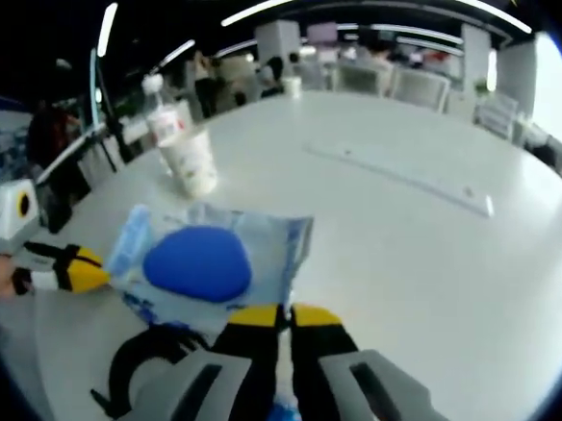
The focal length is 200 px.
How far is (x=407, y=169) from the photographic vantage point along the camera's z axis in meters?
0.25

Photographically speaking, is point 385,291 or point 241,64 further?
point 241,64

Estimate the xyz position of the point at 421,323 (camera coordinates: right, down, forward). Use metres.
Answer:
(0.100, 0.080, 0.104)

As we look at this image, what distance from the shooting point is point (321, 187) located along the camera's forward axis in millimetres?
238

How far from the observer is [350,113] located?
0.47 m

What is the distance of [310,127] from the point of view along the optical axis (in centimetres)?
41.0

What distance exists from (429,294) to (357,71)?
214.3 cm

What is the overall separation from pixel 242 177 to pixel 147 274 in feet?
0.58

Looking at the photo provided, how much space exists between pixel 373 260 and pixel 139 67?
19.911 ft

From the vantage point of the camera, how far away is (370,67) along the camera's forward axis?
139.6 centimetres

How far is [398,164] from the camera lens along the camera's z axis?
10.25 inches

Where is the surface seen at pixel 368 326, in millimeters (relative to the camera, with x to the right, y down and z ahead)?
(59, 78, 114)

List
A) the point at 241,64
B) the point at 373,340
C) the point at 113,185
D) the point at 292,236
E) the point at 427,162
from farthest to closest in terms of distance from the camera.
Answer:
the point at 241,64 → the point at 113,185 → the point at 427,162 → the point at 292,236 → the point at 373,340

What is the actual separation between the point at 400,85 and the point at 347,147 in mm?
1270

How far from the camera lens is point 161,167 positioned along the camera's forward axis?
37.0cm

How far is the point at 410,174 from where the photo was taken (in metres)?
0.24

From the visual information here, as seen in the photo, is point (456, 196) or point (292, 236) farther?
point (456, 196)

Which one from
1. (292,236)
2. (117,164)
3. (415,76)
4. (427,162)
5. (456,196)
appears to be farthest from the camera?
(117,164)

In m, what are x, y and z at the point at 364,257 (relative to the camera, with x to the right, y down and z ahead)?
(0.069, 0.039, 0.158)

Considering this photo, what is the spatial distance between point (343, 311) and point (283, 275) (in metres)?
0.05

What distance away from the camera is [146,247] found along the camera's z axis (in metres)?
0.18

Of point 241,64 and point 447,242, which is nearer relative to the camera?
point 447,242

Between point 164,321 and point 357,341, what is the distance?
14.3 cm
